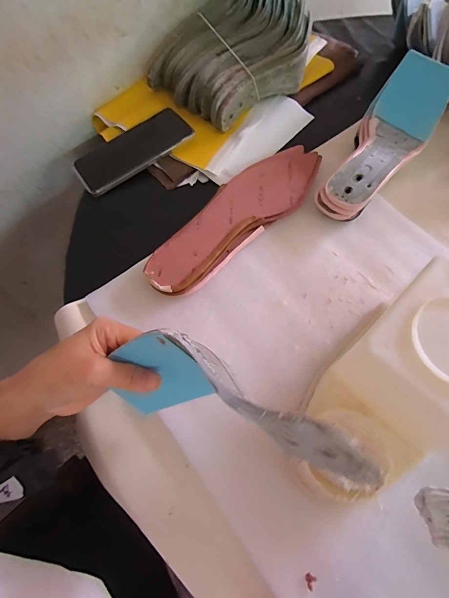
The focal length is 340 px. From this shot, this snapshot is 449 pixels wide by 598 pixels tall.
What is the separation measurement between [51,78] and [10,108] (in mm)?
66

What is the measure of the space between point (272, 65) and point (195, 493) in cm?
51.4

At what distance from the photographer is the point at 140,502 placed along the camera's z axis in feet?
1.002

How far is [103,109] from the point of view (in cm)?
51.8

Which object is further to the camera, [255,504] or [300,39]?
[300,39]

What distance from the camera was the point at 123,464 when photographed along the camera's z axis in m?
0.320

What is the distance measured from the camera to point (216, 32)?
18.64 inches

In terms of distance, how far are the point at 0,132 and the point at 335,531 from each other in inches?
22.91

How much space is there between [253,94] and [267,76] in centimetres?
2.8

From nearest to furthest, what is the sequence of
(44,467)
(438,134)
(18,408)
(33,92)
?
(18,408)
(44,467)
(33,92)
(438,134)

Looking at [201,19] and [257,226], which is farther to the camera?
[201,19]

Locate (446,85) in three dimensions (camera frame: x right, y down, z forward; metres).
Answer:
(0.267, -0.257, 0.406)

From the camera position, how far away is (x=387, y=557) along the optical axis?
0.273 m

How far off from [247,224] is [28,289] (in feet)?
1.523

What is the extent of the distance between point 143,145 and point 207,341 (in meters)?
0.379

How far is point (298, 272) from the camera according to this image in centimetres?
38.8

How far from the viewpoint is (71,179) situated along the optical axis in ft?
1.805

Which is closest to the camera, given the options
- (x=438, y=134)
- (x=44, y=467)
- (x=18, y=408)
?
(x=18, y=408)

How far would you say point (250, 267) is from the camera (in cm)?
38.4

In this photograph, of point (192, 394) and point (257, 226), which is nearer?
point (192, 394)

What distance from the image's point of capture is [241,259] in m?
0.389

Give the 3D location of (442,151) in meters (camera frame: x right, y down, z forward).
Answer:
(0.310, -0.209, 0.480)

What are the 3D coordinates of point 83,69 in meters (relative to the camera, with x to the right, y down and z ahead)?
(-0.192, -0.313, 0.461)
